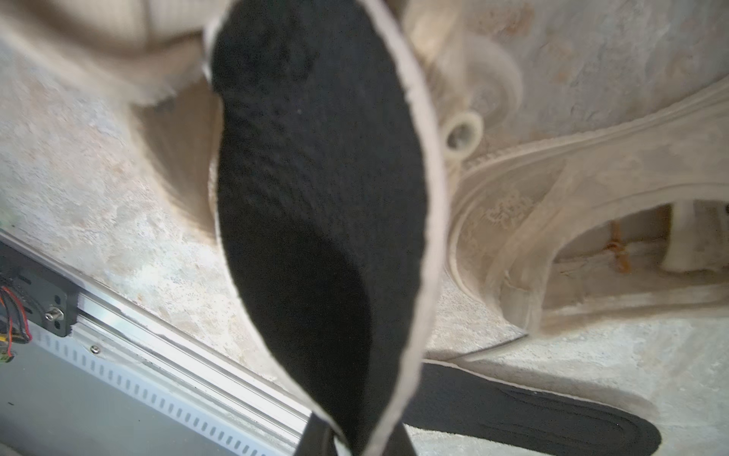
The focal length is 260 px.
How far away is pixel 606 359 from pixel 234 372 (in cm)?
32.7

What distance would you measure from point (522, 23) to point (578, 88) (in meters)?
0.045

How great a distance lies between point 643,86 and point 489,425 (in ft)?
0.818

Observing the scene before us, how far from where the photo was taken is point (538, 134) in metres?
0.149

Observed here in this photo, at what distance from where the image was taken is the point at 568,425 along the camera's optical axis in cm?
21.3

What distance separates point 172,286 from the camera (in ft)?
0.782

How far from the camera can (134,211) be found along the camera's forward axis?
0.214 metres

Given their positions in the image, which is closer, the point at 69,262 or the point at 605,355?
the point at 605,355

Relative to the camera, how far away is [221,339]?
0.253 meters

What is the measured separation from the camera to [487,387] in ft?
0.706

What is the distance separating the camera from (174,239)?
218 mm

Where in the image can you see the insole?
(322, 198)

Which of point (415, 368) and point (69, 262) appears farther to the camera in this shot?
point (69, 262)

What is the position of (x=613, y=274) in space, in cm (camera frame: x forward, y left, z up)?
(16.7, -17.1, -2.0)

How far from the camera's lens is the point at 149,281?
24.1 centimetres

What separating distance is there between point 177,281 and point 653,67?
13.82 inches

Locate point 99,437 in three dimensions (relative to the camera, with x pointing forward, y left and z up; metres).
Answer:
(0.349, 0.348, -0.250)

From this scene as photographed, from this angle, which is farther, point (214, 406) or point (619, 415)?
point (214, 406)
